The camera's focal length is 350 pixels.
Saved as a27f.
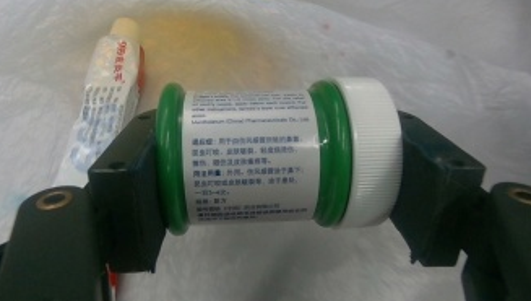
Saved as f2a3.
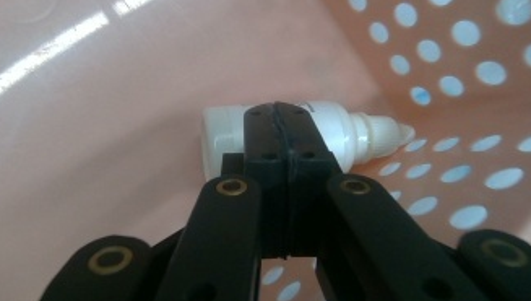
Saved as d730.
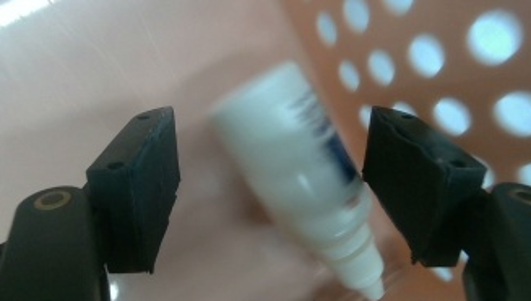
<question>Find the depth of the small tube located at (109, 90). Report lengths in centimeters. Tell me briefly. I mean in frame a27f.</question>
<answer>Approximately 14.6 cm.</answer>
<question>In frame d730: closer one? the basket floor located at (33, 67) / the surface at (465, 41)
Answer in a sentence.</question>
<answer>That would be the surface at (465, 41).</answer>
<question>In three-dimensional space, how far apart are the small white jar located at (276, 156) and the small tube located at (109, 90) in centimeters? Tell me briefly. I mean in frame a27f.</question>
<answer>Estimated: 10.3 cm.</answer>
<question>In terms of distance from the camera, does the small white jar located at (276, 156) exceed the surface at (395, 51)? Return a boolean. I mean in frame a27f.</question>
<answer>false</answer>
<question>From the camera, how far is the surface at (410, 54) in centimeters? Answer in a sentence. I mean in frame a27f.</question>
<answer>The surface at (410, 54) sits about 20.3 cm away.</answer>
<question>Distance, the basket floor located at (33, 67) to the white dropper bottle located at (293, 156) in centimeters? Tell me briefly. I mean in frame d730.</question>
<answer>8.0 cm or so.</answer>
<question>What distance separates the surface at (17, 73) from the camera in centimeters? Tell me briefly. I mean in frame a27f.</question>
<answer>About 16.0 cm.</answer>
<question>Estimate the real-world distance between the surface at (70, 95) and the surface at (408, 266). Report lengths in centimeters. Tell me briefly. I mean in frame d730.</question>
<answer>Looks like 13.6 cm.</answer>
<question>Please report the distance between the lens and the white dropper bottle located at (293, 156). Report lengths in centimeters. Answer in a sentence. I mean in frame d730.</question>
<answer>The depth is 9.7 cm.</answer>
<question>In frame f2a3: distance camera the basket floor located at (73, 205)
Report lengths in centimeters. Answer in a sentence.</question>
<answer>It's roughly 12.6 cm from the lens.</answer>
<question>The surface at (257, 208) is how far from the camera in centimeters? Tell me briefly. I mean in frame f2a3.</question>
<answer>7.0 cm.</answer>
